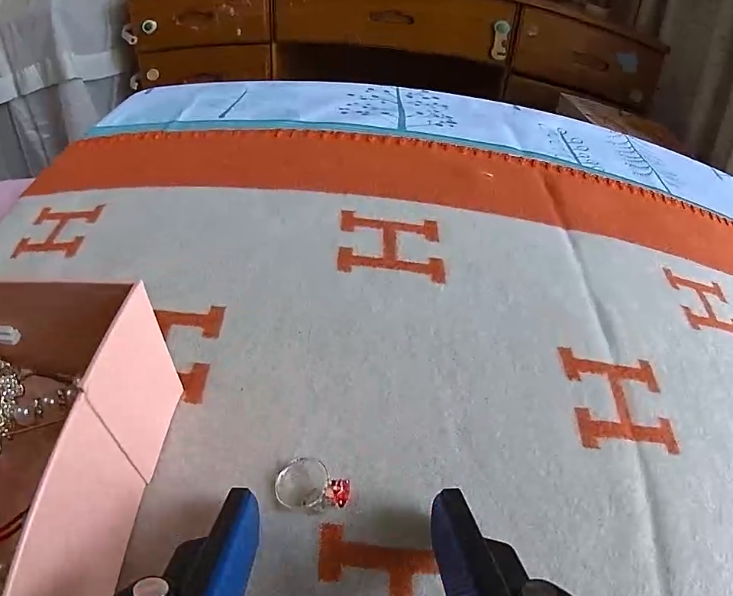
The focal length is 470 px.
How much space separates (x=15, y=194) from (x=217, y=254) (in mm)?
488

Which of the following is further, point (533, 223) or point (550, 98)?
point (550, 98)

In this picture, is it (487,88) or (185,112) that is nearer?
(185,112)

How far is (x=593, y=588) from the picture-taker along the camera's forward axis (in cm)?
10.5

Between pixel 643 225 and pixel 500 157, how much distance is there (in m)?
0.099

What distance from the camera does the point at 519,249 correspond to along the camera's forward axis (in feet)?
0.705

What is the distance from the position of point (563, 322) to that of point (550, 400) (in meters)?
0.042

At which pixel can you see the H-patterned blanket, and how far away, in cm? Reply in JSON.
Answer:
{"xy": [495, 355], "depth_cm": 16.5}

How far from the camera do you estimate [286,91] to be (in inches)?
14.04

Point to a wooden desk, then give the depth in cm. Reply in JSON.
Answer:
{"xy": [388, 27], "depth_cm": 86.0}

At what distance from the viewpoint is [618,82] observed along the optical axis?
0.841 m

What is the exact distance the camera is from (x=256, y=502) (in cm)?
11.1

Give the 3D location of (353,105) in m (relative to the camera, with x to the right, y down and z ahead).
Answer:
(-0.008, -0.148, 0.338)

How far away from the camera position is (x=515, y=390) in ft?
0.508

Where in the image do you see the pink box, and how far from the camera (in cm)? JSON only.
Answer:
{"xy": [90, 447], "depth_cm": 9.0}

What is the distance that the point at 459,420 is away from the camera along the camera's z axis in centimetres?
14.5

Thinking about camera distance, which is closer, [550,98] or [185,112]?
[185,112]

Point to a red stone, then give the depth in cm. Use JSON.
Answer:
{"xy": [341, 492], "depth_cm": 12.4}

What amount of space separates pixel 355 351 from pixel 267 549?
0.243 feet

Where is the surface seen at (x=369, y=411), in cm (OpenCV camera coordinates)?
(0.1, 3.6, 14.5)

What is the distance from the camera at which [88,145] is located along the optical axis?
0.286 m
